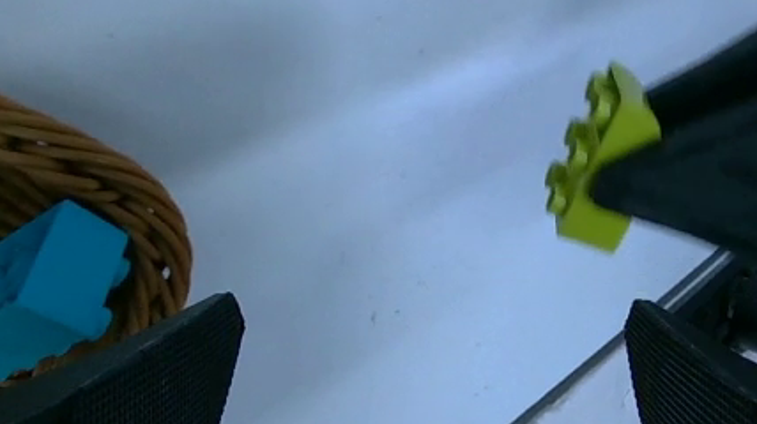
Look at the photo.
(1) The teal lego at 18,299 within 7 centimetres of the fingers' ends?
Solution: no
